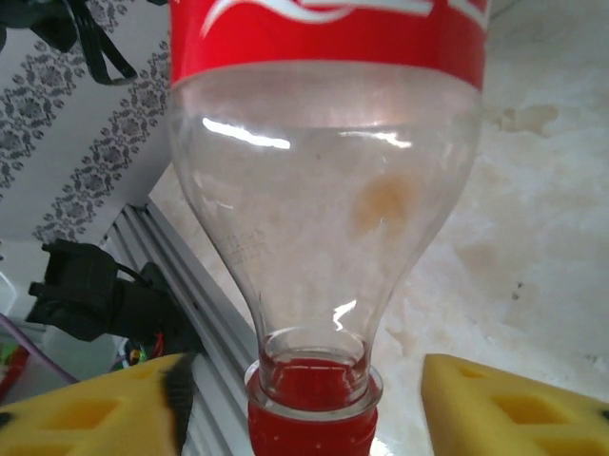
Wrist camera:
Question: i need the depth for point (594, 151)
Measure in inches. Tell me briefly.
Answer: I'd estimate 9.6 inches.

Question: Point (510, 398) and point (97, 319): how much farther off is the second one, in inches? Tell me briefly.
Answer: Close to 12.3 inches.

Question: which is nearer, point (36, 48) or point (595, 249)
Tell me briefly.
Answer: That's point (595, 249).

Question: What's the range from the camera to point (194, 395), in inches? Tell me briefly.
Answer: It's roughly 15.1 inches from the lens.

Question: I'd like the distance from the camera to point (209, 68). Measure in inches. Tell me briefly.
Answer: That's 2.8 inches.

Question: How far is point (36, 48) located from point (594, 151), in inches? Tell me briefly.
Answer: I'd say 27.2 inches.

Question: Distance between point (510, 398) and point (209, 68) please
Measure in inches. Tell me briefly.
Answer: Best guess: 3.3 inches.

